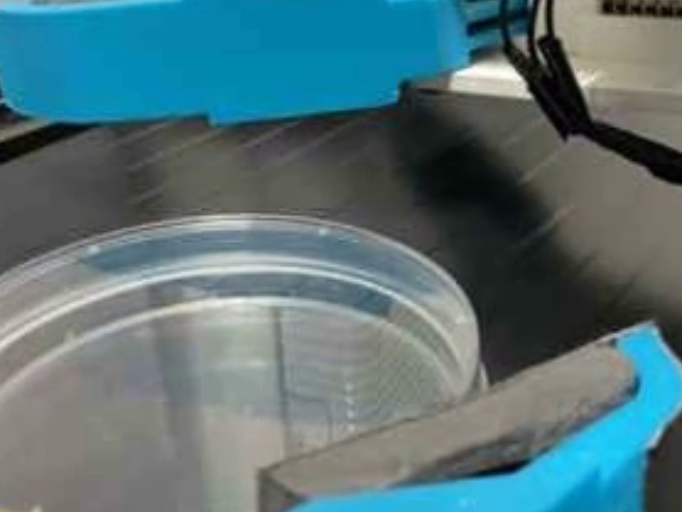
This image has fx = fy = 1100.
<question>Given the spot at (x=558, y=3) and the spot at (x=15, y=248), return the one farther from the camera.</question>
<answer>the spot at (x=15, y=248)</answer>
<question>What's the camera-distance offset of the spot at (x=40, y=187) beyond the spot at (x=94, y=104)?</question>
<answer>5.0 centimetres</answer>
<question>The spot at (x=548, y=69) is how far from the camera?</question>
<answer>19.5 centimetres</answer>
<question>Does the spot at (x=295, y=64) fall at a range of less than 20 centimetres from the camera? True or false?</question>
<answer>false</answer>
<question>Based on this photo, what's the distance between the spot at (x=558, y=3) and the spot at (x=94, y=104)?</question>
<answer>10.2 centimetres</answer>
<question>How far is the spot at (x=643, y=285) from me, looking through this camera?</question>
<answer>24.1 centimetres</answer>
